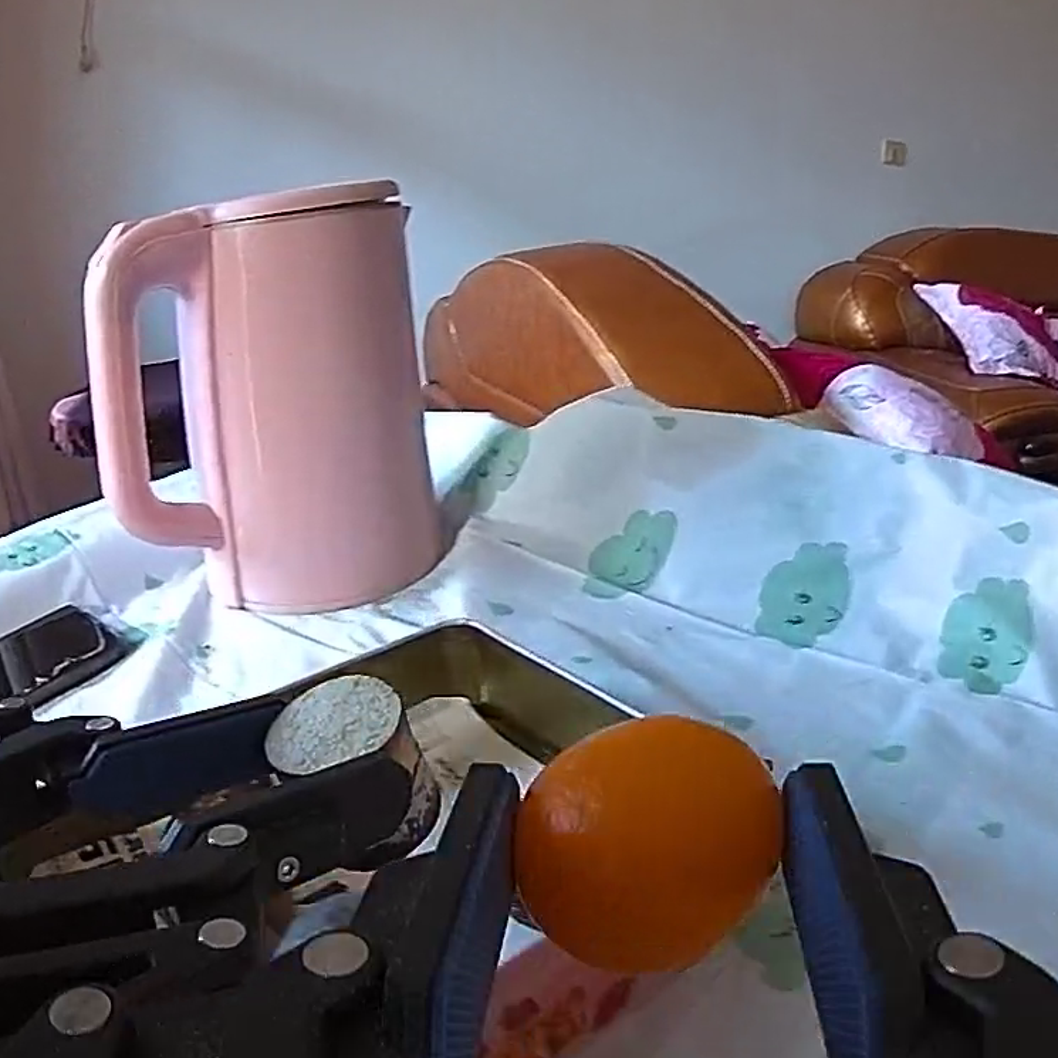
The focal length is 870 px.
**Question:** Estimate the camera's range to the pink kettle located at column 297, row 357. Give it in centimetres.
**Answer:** 39.2 centimetres

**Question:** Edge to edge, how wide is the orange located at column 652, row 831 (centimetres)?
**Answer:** 3.8 centimetres

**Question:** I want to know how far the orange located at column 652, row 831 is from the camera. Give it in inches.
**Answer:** 4.3 inches

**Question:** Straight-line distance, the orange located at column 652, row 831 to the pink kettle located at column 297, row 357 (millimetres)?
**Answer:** 356 millimetres

